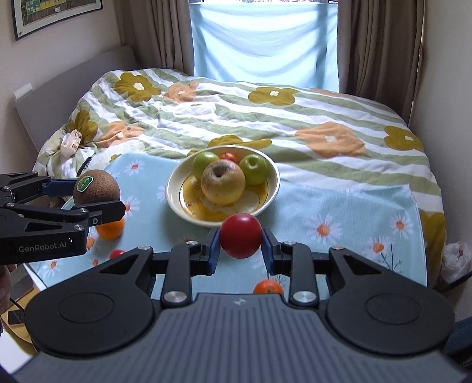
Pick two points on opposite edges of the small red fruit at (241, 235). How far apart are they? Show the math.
Real size ≈ 2.9 cm
Opposite edges: (241, 213), (241, 258)
Apparent size = 258 − 213 = 45 px
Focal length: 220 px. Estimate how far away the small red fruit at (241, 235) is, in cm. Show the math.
Depth = focal length × real size ÷ apparent size = 220 × 2.9 ÷ 45 = 14.2 cm
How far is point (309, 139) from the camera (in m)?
0.80
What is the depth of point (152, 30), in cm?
126.9
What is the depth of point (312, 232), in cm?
32.0
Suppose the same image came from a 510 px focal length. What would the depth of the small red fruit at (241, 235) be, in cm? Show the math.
Depth = focal length × real size ÷ apparent size = 510 × 2.9 ÷ 45 = 32.9 cm
